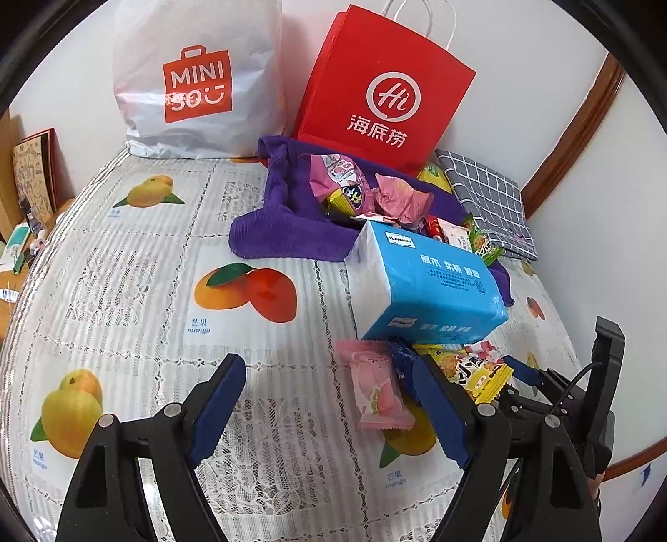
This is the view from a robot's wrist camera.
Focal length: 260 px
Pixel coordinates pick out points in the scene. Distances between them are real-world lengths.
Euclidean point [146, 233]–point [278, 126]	24.4cm
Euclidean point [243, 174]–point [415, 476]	36.0cm
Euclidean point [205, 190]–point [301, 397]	23.9cm
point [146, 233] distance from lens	19.1cm
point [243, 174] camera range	29.1cm
